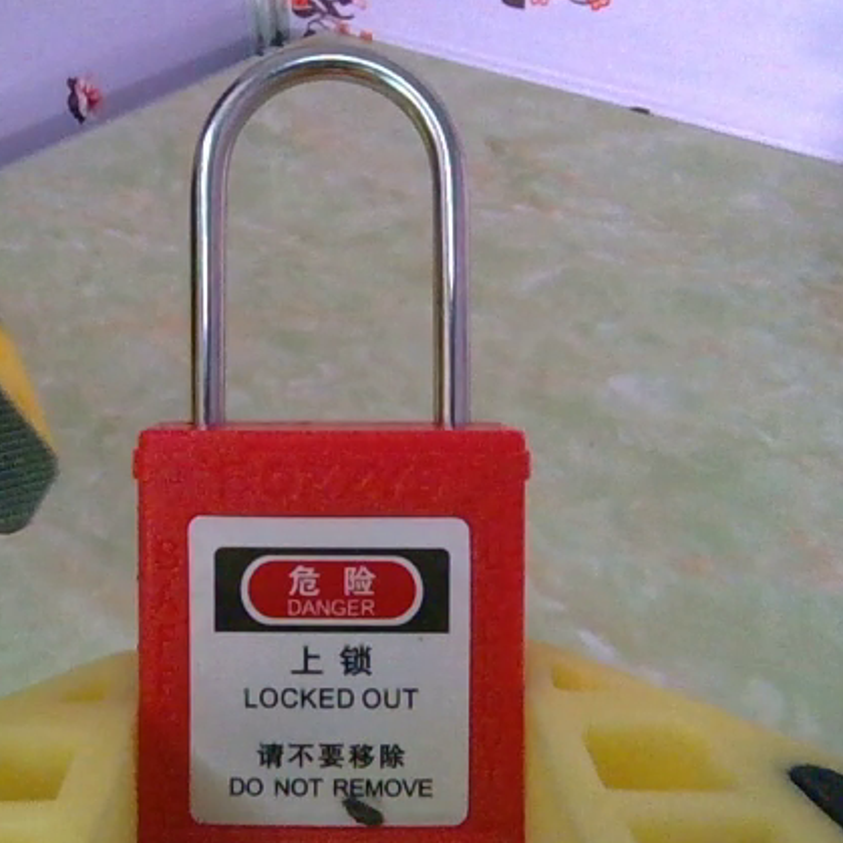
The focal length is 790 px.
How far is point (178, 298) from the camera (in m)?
0.471
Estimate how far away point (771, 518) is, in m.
0.334
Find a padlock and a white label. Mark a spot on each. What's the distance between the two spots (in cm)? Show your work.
Padlock: pixel (332, 568), depth: about 7.4 cm
White label: pixel (328, 622), depth: about 7.3 cm
Difference in the image plane: about 0.5 cm
Depth difference = 7.4 - 7.3 = 0.1 cm
Total distance = sqrt(difference in the image plane^2 + depth difference^2) = sqrt(0.5^2 + 0.1^2) = 0.5 cm
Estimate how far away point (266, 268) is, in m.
0.490
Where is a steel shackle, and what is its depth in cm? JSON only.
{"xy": [304, 61], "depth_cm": 8.7}
